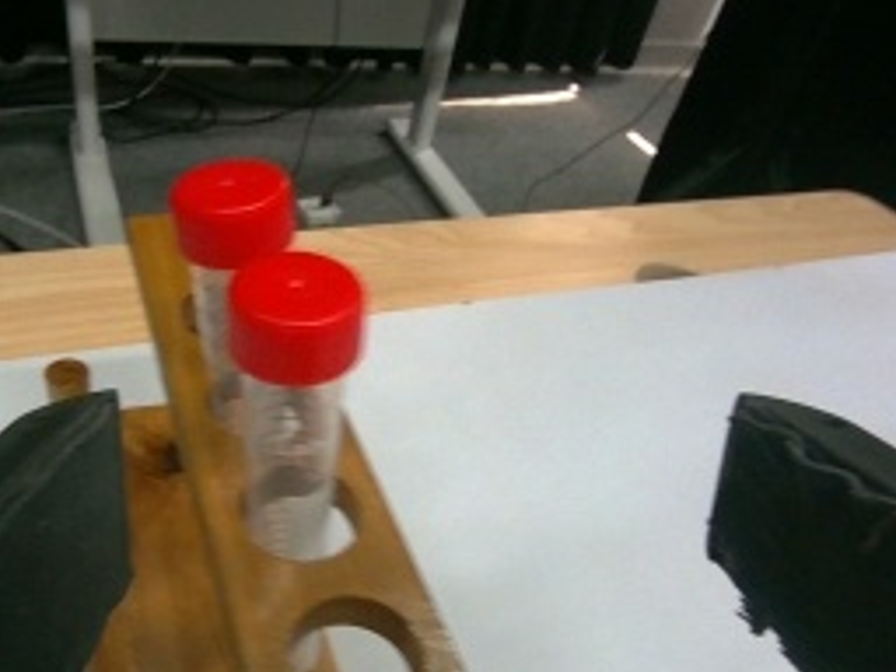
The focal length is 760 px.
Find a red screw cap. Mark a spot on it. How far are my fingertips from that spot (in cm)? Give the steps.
Where the fingertips would meet: pixel (414, 461), depth: about 11.4 cm
Red screw cap: pixel (295, 292), depth: about 11.1 cm
Forward = object depth - fingertip depth = 11.1 - 11.4 = -0.3 cm
Right of the fingertips: about -1.7 cm
Down from the fingertips: about -2.5 cm
Total distance = sqrt(forward^2 + right^2 + down^2) = sqrt((-0.3)^2 + (-1.7)^2 + (-2.5)^2) = 3.0 cm
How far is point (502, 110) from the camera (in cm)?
210.5
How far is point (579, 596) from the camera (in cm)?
24.2
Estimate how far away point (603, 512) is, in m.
0.268
